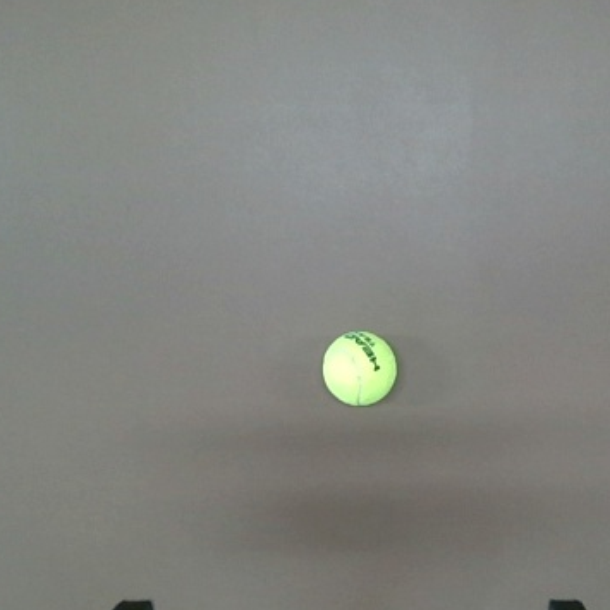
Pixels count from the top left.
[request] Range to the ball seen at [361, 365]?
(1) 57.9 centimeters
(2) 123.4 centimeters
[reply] 1
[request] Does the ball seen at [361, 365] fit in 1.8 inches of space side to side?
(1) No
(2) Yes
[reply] 1
